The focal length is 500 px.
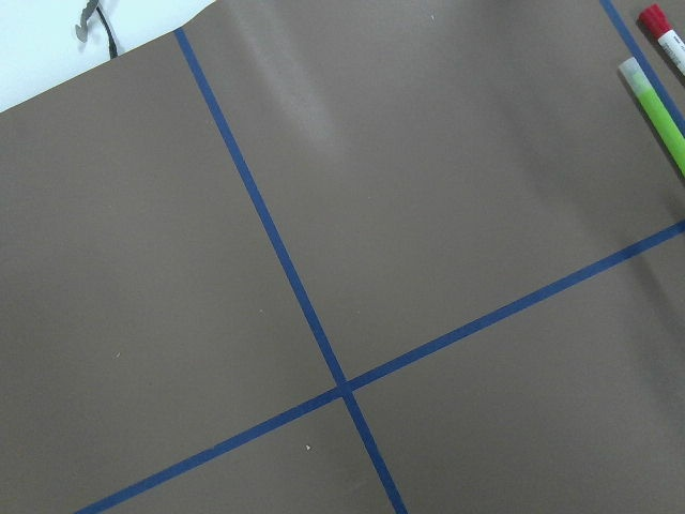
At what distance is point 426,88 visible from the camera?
0.493m

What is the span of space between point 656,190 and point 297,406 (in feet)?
1.297

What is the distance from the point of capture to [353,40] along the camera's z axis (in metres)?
0.503

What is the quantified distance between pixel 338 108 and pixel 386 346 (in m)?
0.238

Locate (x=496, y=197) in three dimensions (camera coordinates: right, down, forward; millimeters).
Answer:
(147, -59, 476)

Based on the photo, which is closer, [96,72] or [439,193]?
[439,193]

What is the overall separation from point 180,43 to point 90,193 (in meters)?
0.179

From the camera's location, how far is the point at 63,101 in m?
0.511

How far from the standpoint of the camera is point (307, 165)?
1.608ft

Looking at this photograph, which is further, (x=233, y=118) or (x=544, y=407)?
(x=233, y=118)

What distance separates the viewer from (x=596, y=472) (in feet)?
1.448

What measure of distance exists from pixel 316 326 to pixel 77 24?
504 millimetres

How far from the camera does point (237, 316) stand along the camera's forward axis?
18.73 inches

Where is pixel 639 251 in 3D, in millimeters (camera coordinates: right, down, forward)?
(277, -7, 463)

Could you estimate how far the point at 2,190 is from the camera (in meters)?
0.504

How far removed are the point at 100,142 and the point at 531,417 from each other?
1.625 ft

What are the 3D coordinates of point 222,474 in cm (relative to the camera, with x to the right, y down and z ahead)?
(-11.1, 20.0, 45.9)

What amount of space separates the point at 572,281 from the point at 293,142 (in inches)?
11.69

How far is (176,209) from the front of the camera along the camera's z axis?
19.36 inches

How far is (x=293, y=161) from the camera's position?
491mm

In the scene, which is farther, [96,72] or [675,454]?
[96,72]
